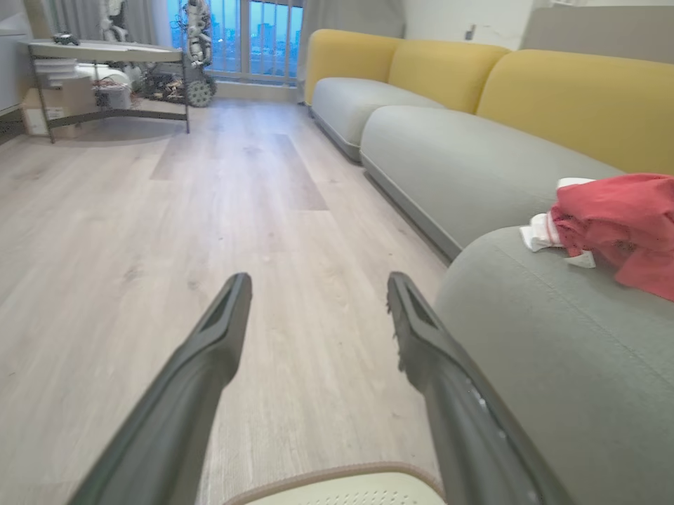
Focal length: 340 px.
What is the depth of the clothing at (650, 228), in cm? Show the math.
Physical span ~ 14.6 cm
Opposite edges: (631, 287), (669, 175)
Span in pixels = sqrt((669 - 631)**2 + (287 - 175)**2) = 118 px
Distance from the camera = focal length * physical span / span in pixels = 340 * 14.6 / 118 = 42.1 cm
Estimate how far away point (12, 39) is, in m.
1.575
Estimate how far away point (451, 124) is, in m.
1.320
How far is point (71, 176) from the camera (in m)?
1.404
